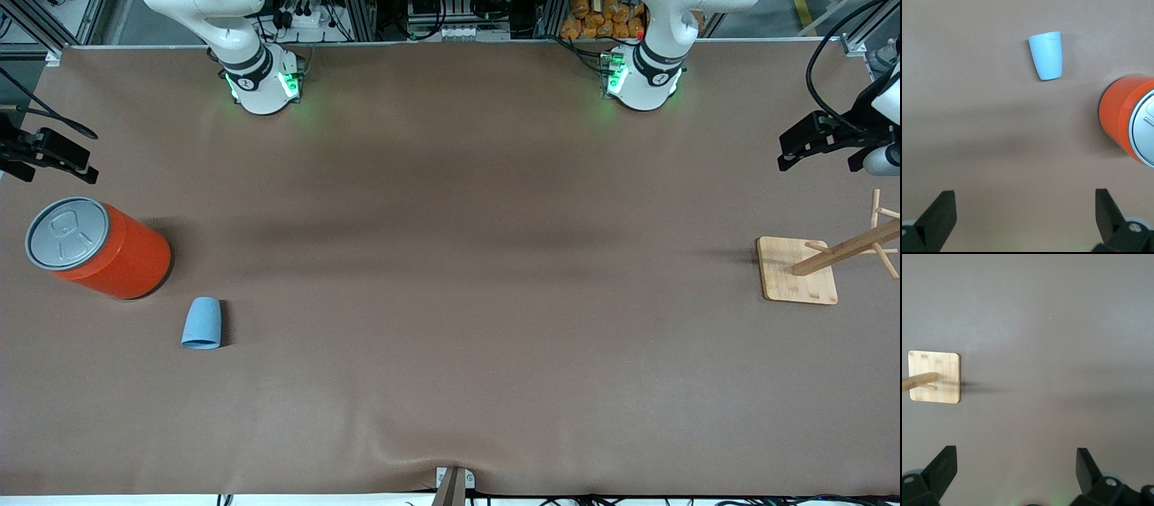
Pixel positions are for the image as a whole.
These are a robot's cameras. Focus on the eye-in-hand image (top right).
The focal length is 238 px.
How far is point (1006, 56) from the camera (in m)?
0.608
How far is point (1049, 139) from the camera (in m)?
0.639
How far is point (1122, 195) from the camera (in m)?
0.659
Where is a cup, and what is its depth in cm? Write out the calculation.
Location: (1047, 55)
Edge pixels: (1043, 33), (1052, 78)
Span in the image = sqrt((1052 - 1043)^2 + (78 - 33)^2) = 46 px
Physical span ≈ 10.5 cm
Distance from the camera = focal length * physical span / span in the image = 238 * 10.5 / 46 = 54.3 cm
